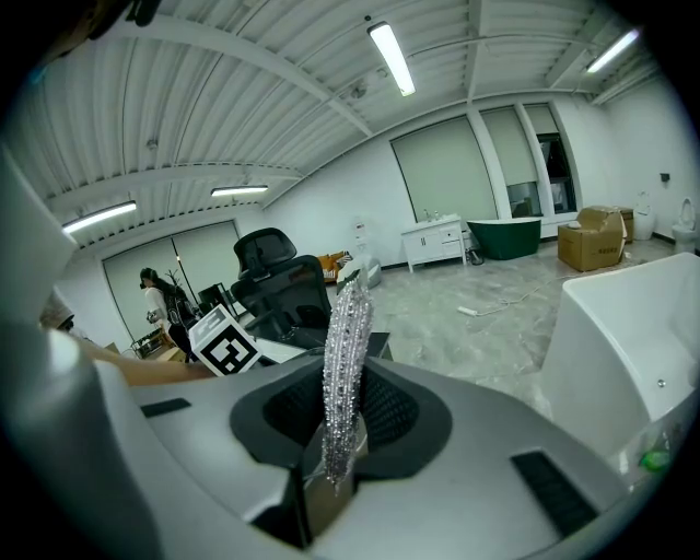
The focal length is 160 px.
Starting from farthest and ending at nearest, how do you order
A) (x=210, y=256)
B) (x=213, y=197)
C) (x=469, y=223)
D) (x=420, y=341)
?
(x=210, y=256)
(x=213, y=197)
(x=469, y=223)
(x=420, y=341)

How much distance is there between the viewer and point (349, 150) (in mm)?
3071

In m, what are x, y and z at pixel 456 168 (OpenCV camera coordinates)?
(1.962, -1.949, 2.359)

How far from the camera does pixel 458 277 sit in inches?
82.48

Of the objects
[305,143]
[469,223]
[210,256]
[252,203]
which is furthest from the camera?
[252,203]

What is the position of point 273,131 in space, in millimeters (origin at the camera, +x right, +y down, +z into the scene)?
(-1136, -2221, 1918)

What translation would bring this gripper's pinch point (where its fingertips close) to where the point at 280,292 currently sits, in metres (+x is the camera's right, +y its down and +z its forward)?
(-0.330, 0.027, 0.682)

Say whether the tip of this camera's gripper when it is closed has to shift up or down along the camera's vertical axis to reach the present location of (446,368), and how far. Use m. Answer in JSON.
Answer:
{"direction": "down", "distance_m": 0.591}

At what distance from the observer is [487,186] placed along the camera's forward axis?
2.208 m

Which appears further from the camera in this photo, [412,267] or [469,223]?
[412,267]

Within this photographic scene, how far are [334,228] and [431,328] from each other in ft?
10.402

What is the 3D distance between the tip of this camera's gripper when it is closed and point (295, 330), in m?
0.561

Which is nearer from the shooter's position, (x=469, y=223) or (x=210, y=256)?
(x=469, y=223)

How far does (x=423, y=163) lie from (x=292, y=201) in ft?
10.935

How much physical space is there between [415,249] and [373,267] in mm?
808

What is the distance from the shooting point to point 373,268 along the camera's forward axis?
2.906 m

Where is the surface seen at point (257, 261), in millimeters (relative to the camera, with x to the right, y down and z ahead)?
(-404, -65, 683)

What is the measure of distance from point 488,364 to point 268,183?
4.989m

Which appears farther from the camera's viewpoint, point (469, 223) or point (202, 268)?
point (202, 268)

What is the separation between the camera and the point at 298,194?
13.161 feet

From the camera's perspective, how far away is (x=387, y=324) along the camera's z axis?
1.724m

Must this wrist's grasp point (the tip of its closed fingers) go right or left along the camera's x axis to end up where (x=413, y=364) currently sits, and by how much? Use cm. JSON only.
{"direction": "right", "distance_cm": 50.5}

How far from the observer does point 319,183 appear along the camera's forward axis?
11.930ft

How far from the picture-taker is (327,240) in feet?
13.327

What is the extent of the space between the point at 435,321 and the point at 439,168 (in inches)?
108.66

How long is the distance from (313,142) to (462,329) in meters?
3.726

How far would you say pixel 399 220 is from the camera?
3.154 m
